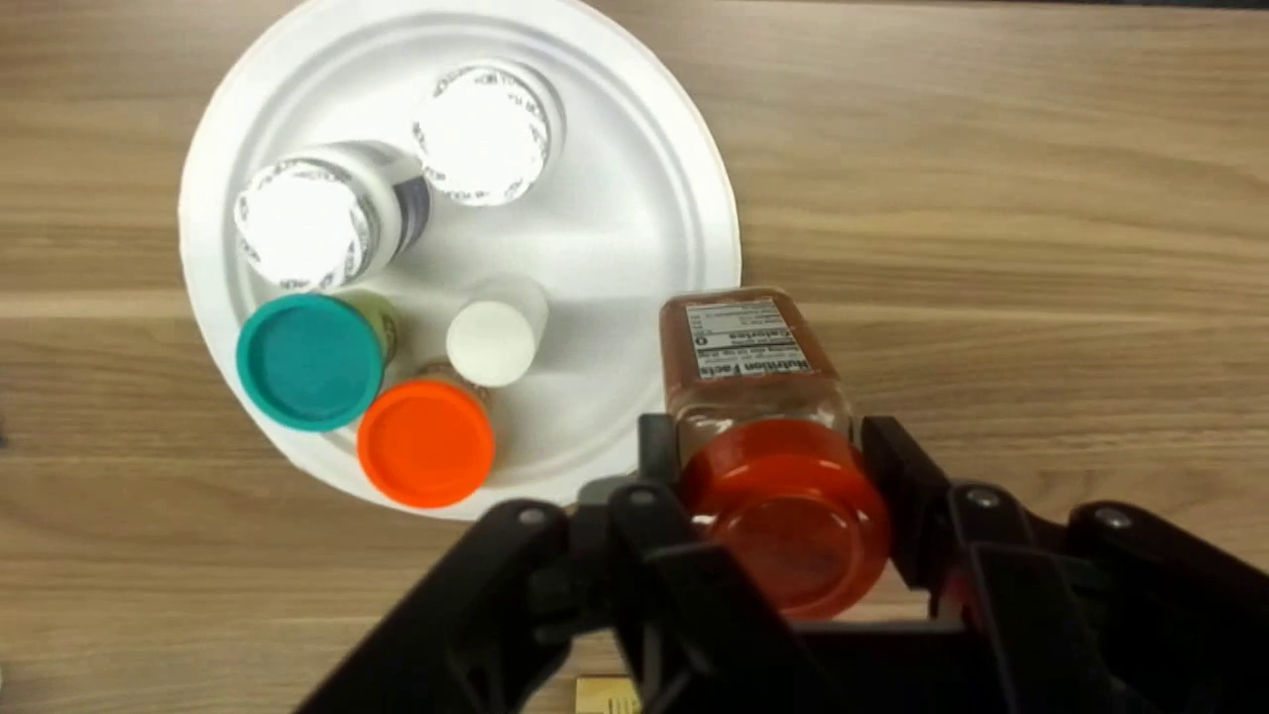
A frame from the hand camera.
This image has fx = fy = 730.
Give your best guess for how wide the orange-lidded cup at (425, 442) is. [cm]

5.1 cm.

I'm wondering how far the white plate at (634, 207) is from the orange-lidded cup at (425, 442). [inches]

5.0 in.

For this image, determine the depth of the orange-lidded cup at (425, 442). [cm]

27.6 cm.

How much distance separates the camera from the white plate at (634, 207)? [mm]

303 mm.

